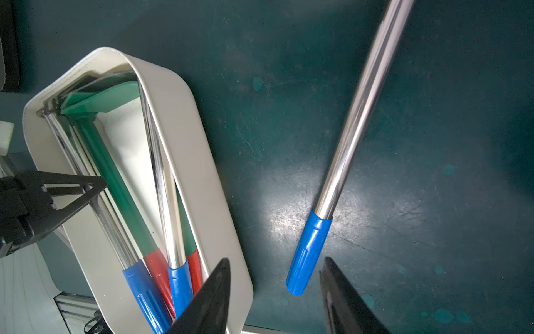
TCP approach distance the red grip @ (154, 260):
14.5 centimetres
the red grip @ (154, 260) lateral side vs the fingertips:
Left
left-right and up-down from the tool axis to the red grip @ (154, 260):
Left: 19.1 centimetres; down: 18.0 centimetres
